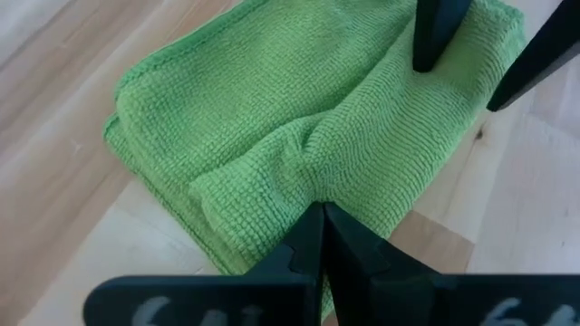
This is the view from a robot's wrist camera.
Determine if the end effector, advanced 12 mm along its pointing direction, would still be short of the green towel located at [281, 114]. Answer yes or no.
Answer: Yes
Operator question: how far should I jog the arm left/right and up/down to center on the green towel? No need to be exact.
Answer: Adjust 15 mm left and 33 mm up.
